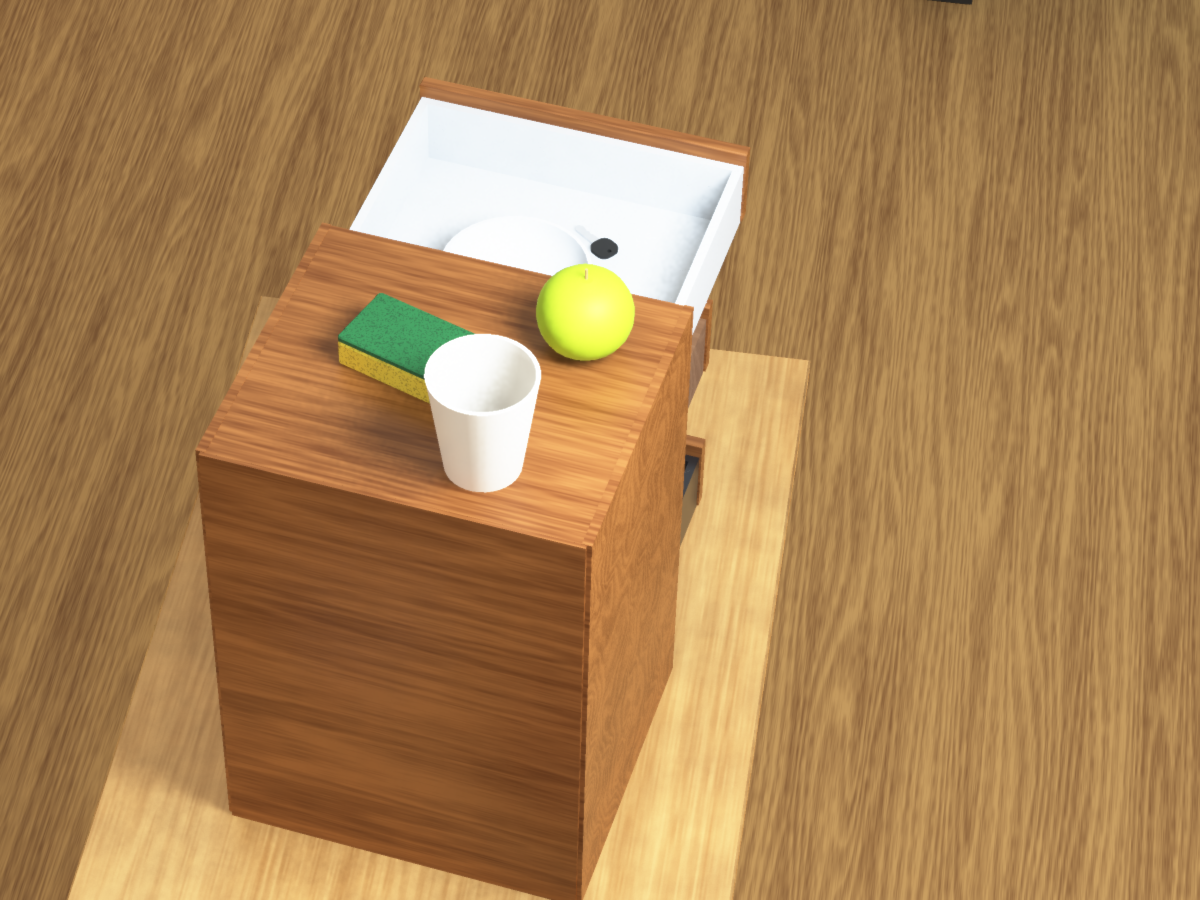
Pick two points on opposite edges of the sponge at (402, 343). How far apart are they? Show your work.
Actual span: about 6.9 cm
Opposite edges: (385, 383), (418, 309)
Span in the image = sqrt((418 - 385)^2 + (383 - 309)^2) = 81 px
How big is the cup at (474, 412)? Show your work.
Actual span: about 12.0 cm
Opposite edges: (460, 486), (490, 335)
Span in the image = sqrt((490 - 460)^2 + (486 - 335)^2) = 154 px
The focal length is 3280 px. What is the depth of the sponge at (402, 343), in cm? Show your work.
Depth = focal length * actual span / span in the image = 3280 * 6.9 / 81 = 279.4 cm
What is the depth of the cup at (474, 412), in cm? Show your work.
Depth = focal length * actual span / span in the image = 3280 * 12.0 / 154 = 255.6 cm
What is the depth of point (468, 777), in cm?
276.4
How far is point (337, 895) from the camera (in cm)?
284.8
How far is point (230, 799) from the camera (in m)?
2.897
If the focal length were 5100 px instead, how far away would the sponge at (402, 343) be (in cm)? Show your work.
Depth = focal length * actual span / span in the image = 5100 * 6.9 / 81 = 434.4 cm
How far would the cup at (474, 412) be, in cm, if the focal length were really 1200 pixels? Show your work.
Depth = focal length * actual span / span in the image = 1200 * 12.0 / 154 = 93.5 cm
